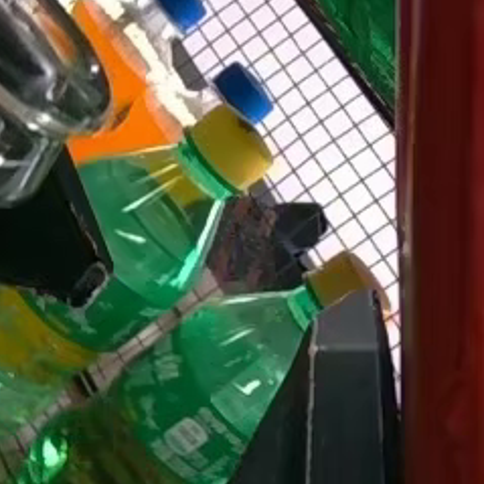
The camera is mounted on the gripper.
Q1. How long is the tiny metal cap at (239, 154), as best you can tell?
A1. Roughly 2.8cm at its longest.

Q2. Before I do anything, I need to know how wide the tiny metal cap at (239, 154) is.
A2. Around 1.8cm, I'd say.

